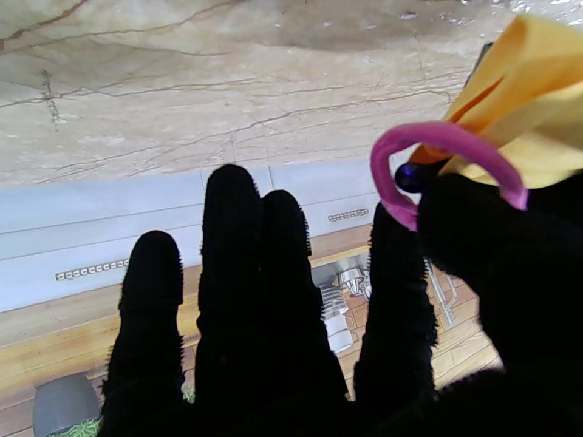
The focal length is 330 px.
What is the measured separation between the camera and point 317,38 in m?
0.176

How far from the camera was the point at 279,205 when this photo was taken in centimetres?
11.4

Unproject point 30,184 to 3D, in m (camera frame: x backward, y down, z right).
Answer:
(-0.330, -0.034, -0.261)

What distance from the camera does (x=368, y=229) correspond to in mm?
537

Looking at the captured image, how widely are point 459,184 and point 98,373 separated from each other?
403 mm

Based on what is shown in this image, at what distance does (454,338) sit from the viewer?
0.537 metres

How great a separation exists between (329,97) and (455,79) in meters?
0.107

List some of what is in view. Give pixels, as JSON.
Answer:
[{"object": "pink elastic band", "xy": [439, 137]}]

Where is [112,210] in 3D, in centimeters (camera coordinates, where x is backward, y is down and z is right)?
(-38.2, -0.9, -20.6)

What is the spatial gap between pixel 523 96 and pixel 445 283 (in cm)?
53.5

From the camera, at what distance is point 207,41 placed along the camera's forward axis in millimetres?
161

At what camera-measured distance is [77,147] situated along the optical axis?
0.260 meters

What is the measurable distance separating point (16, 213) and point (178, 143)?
0.196 metres

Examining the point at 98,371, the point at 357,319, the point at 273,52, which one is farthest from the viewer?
the point at 357,319

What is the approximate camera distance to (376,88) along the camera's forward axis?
10.23 inches

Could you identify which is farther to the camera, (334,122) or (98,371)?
(98,371)

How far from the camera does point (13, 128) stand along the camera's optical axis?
21.0 centimetres

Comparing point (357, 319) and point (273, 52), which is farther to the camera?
point (357, 319)
